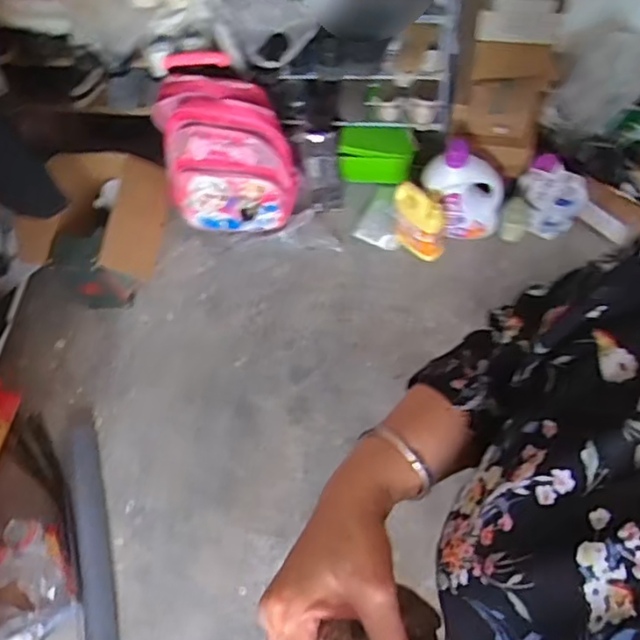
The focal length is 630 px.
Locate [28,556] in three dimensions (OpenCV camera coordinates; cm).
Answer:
(-62.6, 50.7, 138.0)

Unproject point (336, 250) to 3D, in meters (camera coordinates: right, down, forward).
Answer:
(0.048, -0.207, 1.850)

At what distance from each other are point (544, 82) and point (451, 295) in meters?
0.62

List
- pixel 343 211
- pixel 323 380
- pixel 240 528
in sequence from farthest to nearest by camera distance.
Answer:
1. pixel 343 211
2. pixel 323 380
3. pixel 240 528

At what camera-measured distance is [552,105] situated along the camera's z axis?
1.66 metres

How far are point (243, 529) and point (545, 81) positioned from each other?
136.5cm

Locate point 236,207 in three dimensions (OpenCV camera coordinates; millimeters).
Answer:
(-232, -314, 1738)

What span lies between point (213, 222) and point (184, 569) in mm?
919

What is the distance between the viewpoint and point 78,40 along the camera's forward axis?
1553mm

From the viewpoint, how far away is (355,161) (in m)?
1.86

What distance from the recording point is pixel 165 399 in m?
1.62

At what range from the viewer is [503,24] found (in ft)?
4.55

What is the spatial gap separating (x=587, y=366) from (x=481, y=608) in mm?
142

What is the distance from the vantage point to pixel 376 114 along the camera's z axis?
5.820ft

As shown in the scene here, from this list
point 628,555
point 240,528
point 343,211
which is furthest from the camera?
point 343,211

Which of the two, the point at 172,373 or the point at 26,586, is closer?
the point at 26,586

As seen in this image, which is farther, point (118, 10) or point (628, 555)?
point (118, 10)

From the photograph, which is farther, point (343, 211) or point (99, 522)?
point (343, 211)

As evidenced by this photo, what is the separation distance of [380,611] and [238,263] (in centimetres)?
156.5

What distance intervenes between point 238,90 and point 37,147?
2.621 ft

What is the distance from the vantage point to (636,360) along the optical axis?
293mm

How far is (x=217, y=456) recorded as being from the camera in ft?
5.23

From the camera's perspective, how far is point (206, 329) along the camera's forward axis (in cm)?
168.6
